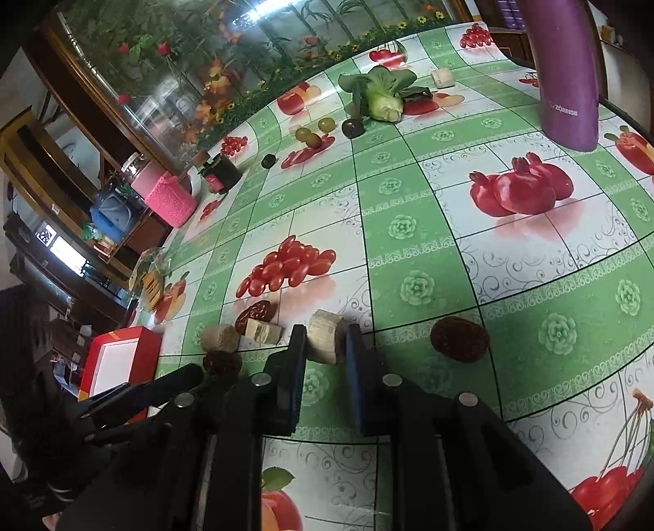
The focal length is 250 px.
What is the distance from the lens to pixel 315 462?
0.10 meters

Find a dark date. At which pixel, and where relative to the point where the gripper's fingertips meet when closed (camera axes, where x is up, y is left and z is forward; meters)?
(460, 339), offset (0.006, -0.057, -0.036)

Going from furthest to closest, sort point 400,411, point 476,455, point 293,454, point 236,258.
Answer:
point 236,258
point 293,454
point 400,411
point 476,455

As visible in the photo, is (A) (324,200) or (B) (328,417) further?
(A) (324,200)

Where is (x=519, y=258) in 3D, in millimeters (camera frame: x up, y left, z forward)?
(6, -107, 108)

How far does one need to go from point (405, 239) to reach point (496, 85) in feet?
1.00

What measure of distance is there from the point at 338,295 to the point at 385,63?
438 mm

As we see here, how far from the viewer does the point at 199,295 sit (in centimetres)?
25.0

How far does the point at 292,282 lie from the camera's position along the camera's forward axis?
0.608ft

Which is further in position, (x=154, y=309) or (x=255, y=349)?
(x=154, y=309)

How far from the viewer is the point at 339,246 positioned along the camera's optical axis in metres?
0.18

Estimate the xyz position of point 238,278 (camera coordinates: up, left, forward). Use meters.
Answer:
(-0.008, 0.080, 0.226)

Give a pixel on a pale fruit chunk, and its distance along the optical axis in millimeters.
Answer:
(323, 337), 112 millimeters

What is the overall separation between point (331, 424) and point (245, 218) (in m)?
0.25

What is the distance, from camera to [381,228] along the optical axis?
17.2 centimetres

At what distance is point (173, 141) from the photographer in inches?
43.57

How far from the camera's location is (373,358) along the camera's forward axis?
0.307 ft

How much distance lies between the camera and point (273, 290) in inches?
7.55

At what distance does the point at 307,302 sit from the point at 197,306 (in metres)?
0.14
